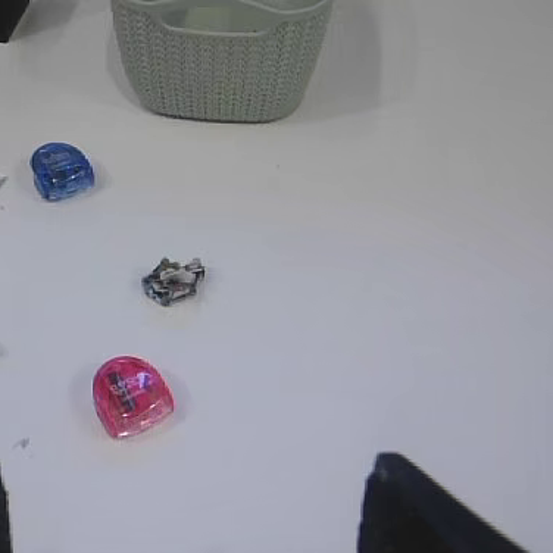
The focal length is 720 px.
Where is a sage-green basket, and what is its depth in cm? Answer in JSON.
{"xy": [203, 59], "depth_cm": 48.1}
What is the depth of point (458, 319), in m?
0.414
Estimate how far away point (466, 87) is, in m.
0.552
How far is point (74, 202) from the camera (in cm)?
47.5
